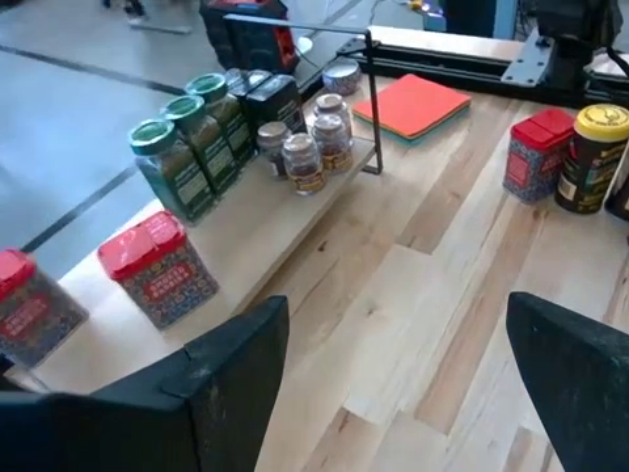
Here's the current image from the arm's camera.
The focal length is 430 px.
Camera-to-red boxy tin at pixel column 148, row 257 range?
Answer:
Approximately 32.8 cm
What's the horizontal offset of the red boxy tin at pixel column 148, row 257 from the tool tip in this view?
Answer:
Left by 17.0 cm
